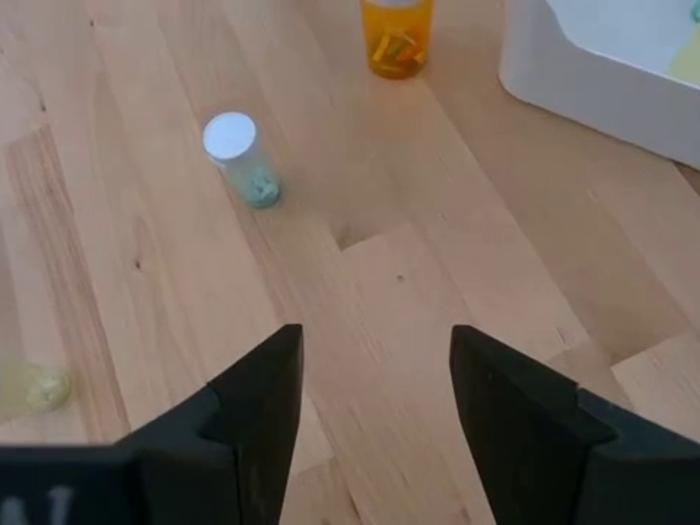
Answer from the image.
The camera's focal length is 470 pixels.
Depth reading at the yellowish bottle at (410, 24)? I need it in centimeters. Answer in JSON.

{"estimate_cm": 26}

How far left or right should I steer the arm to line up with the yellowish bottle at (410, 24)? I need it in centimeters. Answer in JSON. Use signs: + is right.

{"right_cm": 3}

